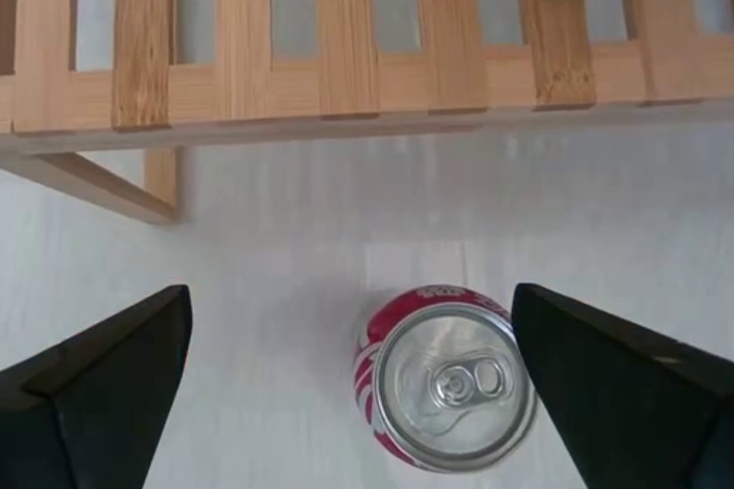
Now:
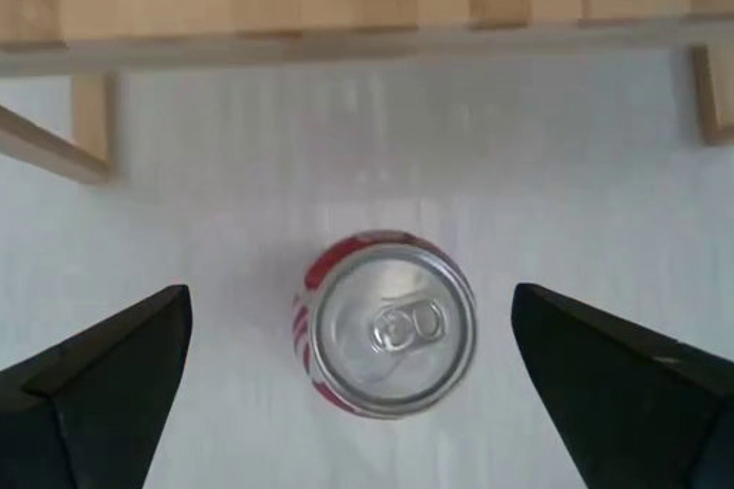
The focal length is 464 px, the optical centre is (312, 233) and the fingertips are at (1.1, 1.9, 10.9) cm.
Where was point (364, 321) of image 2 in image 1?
[426, 375]
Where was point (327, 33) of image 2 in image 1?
[401, 115]
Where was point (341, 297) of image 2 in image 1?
[404, 350]
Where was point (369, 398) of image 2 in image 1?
[430, 452]
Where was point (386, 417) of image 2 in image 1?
[446, 471]
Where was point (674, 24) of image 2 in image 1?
out of view
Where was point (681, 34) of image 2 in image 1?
out of view
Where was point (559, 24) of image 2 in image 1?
[623, 105]
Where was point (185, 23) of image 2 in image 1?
[276, 108]
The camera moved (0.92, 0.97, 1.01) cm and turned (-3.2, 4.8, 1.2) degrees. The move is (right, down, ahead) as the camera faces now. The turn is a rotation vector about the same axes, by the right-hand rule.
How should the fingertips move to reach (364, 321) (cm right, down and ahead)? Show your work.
In image 1: (426, 375)
Lens distortion: small
Corrected for the turn = (426, 375) rotated by (3.2, -4.8, -1.2) degrees = (387, 343)
Shift in x = 387 - 364 = 23 px
Pixels from centre = 387 - 312 = 75 px
Depth = (focal length * move right - pixels from centre * move ahead) / shift = (464 * 0.92 - 75 * 1.01) / 23 = (426.88 - 75.75) / 23 = 351.13 / 23 = 15.3 cm
Right of the camera = (x - centre x) * depth / focal length = (364 - 312) * 15.3 / 464 = 1.7 cm
Down from the camera = (y - centre y) * depth / focal length = (321 - 233) * 15.3 / 464 = 2.9 cm
Offset = (right, down, depth) - fingertips = (1.7, 2.9, 15.3) - (1.1, 1.9, 10.9) = (0.6, 1.0, 4.4) cm
Would closing now pinch that exact spot? no
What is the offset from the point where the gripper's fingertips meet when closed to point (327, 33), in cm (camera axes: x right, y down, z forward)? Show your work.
In image 1: (401, 115)
Lens distortion: small
Corrected for the turn = (401, 115) rotated by (3.2, -4.8, -1.2) degrees = (360, 87)
Shift in y = 87 - 33 = 54 px
Pixels from centre = 87 - 233 = -146 px
Depth = (focal length * move down - pixels from centre * move ahead) / shift = (464 * 0.97 - (-146) * 1.01) / 54 = (450.08 - (-147.46)) / 54 = 597.54 / 54 = 11.1 cm
Right of the camera = (x - centre x) * depth / focal length = (327 - 312) * 11.1 / 464 = 0.4 cm
Down from the camera = (y - centre y) * depth / focal length = (33 - 233) * 11.1 / 464 = -4.8 cm
Offset = (right, down, depth) - fingertips = (0.4, -4.8, 11.1) - (1.1, 1.9, 10.9) = (-0.7, -6.7, 0.2) cm
Would closing now pinch that exact spot? no
